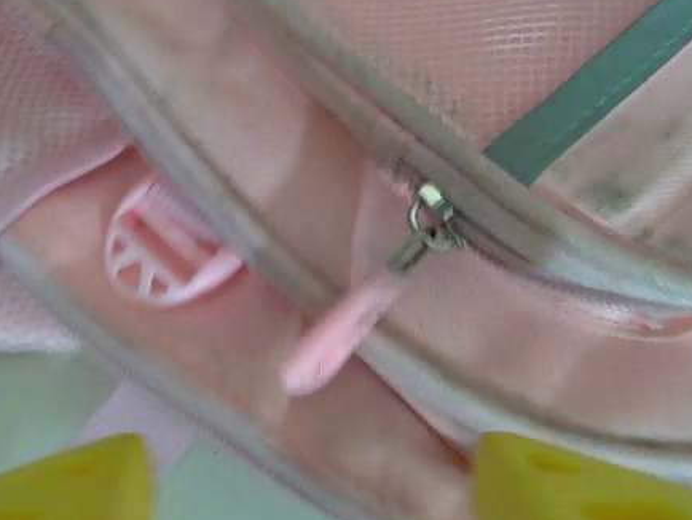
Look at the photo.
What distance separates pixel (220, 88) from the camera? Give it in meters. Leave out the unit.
0.135

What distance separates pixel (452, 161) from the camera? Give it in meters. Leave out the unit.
0.106

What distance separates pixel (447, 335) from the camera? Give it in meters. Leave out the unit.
0.124

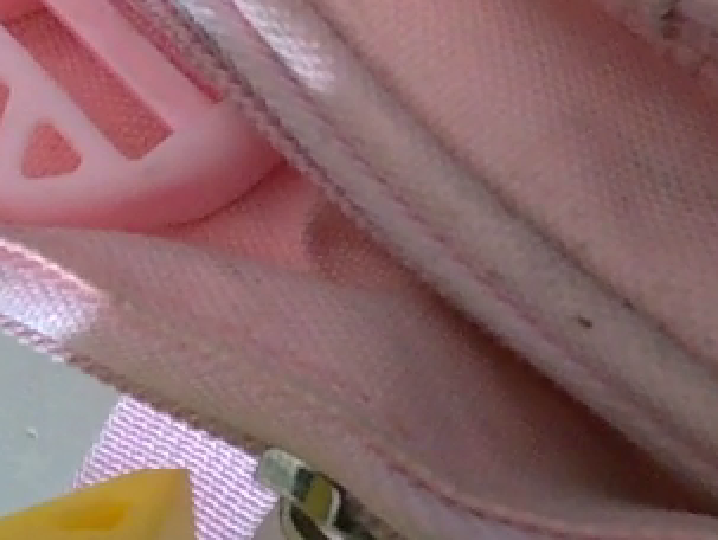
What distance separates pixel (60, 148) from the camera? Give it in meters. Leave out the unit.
0.083

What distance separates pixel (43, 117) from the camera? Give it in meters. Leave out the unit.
0.083

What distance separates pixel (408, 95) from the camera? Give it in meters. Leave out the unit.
0.072

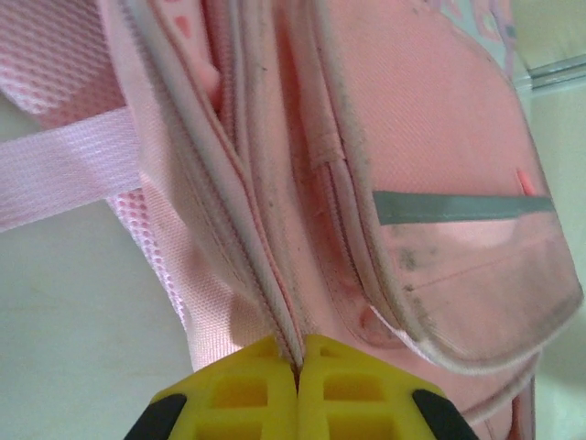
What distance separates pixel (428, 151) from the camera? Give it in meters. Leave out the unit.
0.154

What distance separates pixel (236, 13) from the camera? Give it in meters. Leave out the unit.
0.100

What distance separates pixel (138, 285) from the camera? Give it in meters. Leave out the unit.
0.154

